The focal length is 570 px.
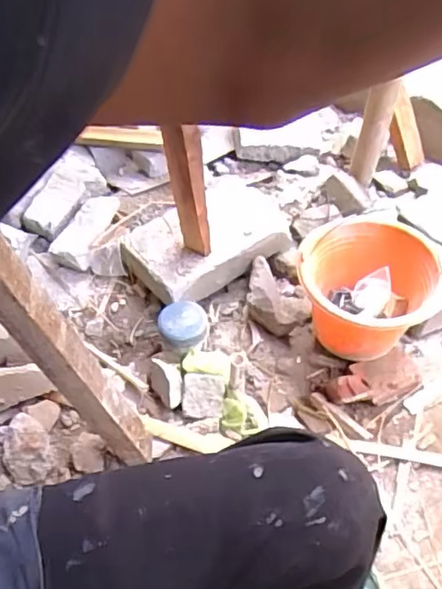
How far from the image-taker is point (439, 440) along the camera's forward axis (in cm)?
101.4

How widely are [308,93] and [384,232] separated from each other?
980 millimetres

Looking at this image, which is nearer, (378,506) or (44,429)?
(378,506)

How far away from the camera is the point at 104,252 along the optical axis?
3.980 feet

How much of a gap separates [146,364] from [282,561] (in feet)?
2.456

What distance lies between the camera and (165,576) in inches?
14.85

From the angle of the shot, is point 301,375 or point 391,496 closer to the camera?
point 391,496

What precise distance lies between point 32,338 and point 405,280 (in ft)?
2.450

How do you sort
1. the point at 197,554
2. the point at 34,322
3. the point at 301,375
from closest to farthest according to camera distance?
the point at 197,554 → the point at 34,322 → the point at 301,375

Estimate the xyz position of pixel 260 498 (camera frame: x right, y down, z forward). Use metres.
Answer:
(0.026, 0.138, 0.381)

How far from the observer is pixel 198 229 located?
117.0 cm

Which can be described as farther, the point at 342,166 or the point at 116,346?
the point at 342,166

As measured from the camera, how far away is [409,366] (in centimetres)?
109.4

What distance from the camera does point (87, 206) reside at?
1.290m

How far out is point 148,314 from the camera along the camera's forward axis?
118.4cm

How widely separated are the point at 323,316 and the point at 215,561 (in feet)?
2.253

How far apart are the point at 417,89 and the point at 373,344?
723 mm

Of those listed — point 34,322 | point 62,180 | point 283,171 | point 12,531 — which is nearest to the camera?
point 12,531

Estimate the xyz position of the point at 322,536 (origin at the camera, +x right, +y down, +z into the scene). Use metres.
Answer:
(0.065, 0.158, 0.370)

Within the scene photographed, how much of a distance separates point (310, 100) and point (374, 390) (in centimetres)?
91.6

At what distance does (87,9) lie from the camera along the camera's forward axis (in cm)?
13.5

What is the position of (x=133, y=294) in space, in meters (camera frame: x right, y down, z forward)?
(-0.193, 0.001, 1.240)

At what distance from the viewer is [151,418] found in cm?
100.3
